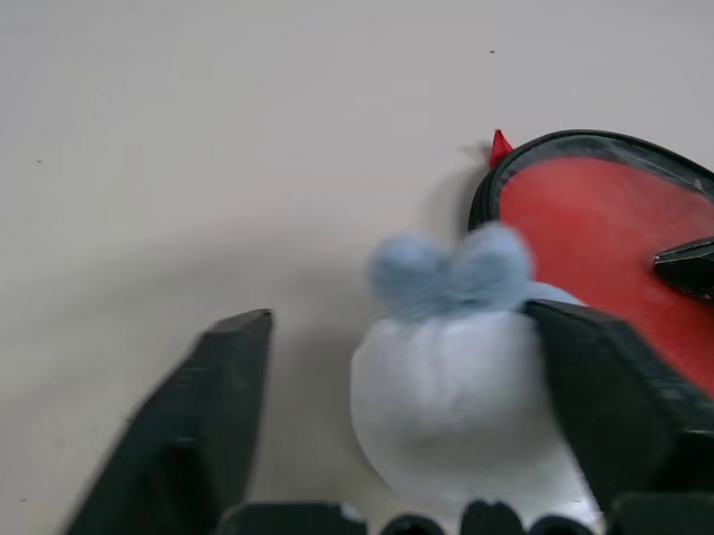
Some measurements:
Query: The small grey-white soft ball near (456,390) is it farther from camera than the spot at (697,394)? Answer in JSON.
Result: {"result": true}
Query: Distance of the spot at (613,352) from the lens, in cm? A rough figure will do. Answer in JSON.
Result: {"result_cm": 7}
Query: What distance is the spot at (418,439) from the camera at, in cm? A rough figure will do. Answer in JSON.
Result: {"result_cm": 9}
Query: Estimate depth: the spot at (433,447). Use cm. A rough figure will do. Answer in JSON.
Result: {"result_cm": 9}
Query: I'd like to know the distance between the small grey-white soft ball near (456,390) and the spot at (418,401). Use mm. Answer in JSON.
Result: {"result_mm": 8}
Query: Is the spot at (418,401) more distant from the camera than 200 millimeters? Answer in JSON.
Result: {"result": false}
